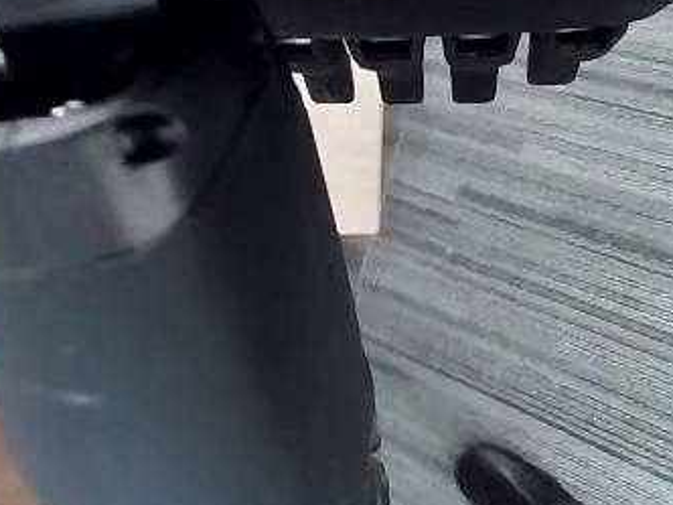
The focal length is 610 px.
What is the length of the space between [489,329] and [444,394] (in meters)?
0.09

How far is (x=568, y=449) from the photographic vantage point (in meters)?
0.60

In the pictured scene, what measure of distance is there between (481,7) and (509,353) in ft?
1.98

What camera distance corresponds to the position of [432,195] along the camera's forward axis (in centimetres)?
67.0

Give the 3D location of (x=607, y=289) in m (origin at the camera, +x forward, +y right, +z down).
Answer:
(0.571, 0.264, 0.037)

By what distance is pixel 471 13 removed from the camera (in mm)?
66

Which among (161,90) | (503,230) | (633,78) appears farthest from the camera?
(503,230)

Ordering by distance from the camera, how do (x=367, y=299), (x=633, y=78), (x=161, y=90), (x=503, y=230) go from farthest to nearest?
(x=367, y=299), (x=503, y=230), (x=633, y=78), (x=161, y=90)

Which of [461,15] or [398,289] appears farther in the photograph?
[398,289]

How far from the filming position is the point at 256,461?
60 mm

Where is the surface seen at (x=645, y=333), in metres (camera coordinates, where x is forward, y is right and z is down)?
(0.554, 0.292, 0.078)

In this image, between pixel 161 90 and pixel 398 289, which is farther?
pixel 398 289

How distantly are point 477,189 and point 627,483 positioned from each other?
1.051 ft

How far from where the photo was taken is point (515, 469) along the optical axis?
0.63m

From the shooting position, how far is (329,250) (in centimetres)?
6.5

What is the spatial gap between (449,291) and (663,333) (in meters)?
0.22

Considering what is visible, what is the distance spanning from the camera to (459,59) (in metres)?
0.11

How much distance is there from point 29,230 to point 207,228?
0.043 ft

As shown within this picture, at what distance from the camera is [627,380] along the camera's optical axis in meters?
0.56

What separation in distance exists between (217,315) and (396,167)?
652mm

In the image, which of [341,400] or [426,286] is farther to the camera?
[426,286]

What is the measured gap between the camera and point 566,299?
0.59m

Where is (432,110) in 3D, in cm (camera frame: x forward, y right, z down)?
(66.6, 10.9, -15.9)
